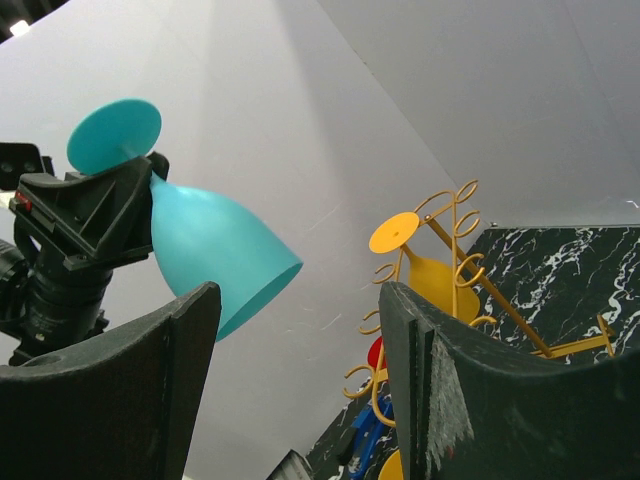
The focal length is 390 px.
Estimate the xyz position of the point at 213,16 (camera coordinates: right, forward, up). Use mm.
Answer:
(-215, 780, 455)

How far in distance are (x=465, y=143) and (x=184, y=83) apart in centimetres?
61.0

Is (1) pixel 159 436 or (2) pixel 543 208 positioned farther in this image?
(2) pixel 543 208

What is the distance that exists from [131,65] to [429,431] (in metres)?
0.833

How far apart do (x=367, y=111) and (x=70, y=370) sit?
92.2 centimetres

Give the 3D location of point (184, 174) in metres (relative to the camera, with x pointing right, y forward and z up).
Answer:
(-0.267, 0.770, 0.136)

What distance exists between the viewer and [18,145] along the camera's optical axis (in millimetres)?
336

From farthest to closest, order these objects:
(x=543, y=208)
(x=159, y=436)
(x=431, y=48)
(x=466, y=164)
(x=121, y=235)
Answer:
(x=466, y=164)
(x=543, y=208)
(x=431, y=48)
(x=121, y=235)
(x=159, y=436)

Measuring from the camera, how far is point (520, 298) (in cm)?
75.0

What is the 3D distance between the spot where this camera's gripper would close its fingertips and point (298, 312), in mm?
729

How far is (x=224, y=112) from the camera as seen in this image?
31.24 inches

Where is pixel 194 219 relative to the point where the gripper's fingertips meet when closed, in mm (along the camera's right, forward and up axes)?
(-71, 95, 32)

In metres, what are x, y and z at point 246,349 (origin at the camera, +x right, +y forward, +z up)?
(-0.156, 0.825, -0.222)

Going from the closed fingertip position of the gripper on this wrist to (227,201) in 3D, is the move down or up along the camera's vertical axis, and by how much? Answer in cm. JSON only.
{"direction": "up", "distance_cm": 4.5}

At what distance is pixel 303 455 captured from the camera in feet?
2.816

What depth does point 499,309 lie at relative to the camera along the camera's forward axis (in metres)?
0.765

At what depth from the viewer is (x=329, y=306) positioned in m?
0.891

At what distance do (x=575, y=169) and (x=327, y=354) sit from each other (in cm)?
62.7

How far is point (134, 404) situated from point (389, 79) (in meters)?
0.937

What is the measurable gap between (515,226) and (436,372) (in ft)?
3.144

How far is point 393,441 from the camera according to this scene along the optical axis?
2.312 feet

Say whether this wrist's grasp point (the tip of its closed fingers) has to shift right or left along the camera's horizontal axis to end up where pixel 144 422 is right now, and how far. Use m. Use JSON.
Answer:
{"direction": "left", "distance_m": 0.028}

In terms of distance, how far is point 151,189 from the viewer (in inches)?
11.04

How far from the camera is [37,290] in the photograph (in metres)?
0.331

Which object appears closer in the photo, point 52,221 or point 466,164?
point 52,221

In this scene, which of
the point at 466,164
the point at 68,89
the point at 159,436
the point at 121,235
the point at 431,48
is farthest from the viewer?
the point at 466,164

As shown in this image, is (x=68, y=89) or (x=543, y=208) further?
(x=543, y=208)
